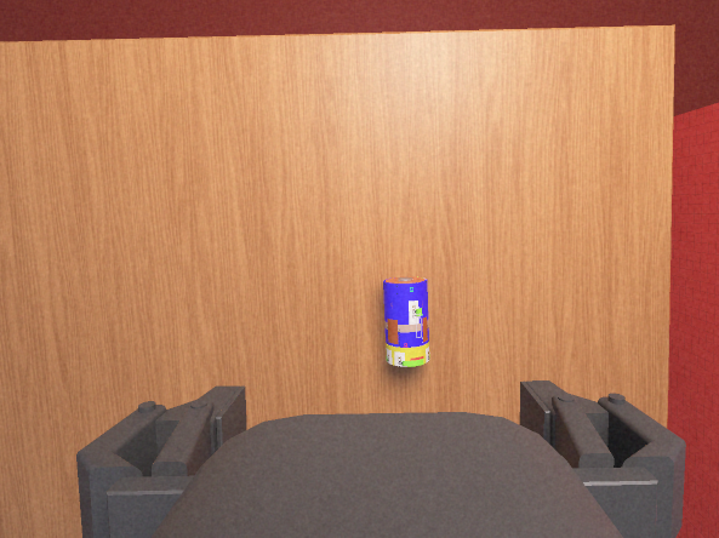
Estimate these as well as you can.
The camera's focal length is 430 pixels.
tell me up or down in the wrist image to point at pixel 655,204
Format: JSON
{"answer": "up"}

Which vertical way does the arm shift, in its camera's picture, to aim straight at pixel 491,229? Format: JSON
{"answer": "up"}

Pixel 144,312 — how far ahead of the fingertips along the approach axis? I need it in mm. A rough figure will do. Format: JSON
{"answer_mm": 190}

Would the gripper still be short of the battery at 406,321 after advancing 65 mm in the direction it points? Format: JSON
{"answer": true}

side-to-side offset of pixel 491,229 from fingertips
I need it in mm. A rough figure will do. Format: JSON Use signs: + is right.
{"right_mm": 86}

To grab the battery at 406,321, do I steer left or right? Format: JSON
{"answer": "right"}

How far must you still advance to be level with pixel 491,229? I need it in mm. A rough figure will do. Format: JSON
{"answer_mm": 195}

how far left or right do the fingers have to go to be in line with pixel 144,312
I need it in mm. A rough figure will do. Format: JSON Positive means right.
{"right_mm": -184}

